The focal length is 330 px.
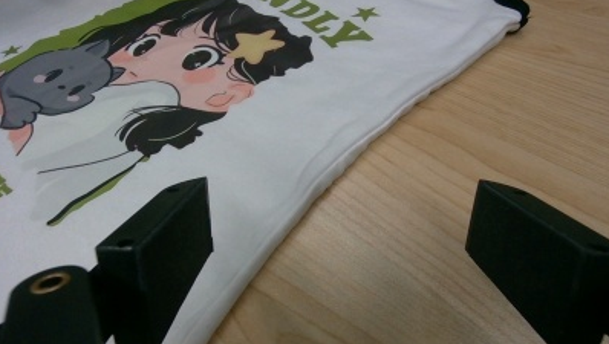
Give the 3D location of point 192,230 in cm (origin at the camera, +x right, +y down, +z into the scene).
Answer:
(-2.8, 1.4, 8.3)

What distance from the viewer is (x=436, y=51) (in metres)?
0.20

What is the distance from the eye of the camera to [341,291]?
4.63 inches

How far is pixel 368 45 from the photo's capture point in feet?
0.67

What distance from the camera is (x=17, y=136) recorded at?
0.570ft

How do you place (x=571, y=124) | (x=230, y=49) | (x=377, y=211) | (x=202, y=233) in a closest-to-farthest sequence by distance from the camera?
(x=202, y=233), (x=377, y=211), (x=571, y=124), (x=230, y=49)

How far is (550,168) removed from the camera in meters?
0.14

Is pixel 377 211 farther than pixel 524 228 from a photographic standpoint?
Yes

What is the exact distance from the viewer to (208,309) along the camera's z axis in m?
0.11

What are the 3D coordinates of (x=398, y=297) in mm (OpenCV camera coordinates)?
(33, 44, 115)

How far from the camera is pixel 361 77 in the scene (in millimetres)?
186

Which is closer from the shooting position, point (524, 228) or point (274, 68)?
point (524, 228)

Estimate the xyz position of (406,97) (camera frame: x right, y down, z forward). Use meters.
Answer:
(0.052, -0.038, 0.169)

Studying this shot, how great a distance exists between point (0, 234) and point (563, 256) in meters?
0.19

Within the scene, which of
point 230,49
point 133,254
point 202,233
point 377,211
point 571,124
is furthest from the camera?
point 230,49

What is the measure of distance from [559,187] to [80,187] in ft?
0.69

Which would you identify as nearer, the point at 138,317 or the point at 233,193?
the point at 138,317

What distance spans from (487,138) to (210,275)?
0.14m

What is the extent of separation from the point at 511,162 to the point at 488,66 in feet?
0.24

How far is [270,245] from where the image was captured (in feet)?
0.41

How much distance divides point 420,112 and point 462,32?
7.8 cm

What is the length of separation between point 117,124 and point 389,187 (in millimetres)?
142

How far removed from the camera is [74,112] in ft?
0.60
